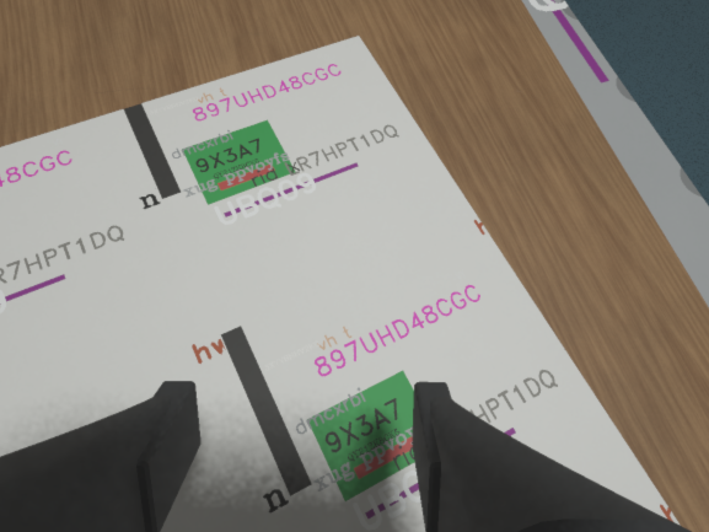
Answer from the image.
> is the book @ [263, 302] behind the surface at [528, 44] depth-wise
Nope
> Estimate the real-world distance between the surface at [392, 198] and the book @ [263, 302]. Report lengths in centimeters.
Approximately 5 centimeters
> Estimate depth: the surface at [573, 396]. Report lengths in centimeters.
Approximately 15 centimeters
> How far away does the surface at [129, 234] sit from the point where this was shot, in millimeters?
Approximately 152 millimeters
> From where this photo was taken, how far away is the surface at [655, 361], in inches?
Approximately 7 inches
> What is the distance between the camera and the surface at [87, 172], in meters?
Approximately 0.16 meters
